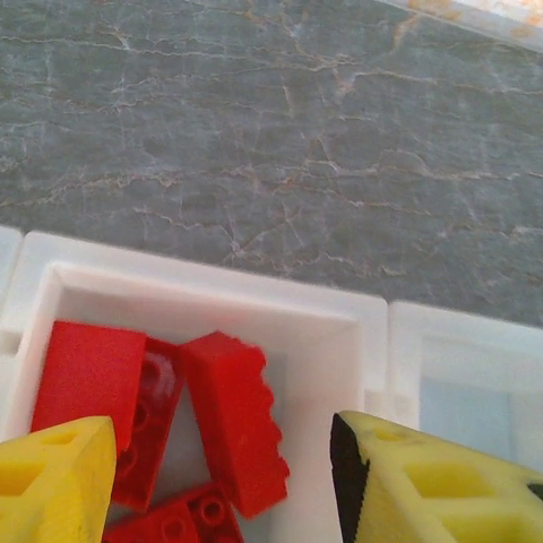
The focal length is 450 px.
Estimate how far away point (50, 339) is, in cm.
14.7
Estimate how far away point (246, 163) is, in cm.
25.1
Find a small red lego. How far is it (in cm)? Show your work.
Position in the image: (137, 466)
Edges: (130, 506), (169, 344)
Size in pixels = √((169 − 130)² + (506 − 344)²) = 167 px
Physical size ≈ 6.1 cm
Depth = focal length × physical size / size in pixels = 450 × 6.1 / 167 = 16.4 cm
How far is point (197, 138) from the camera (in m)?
0.251
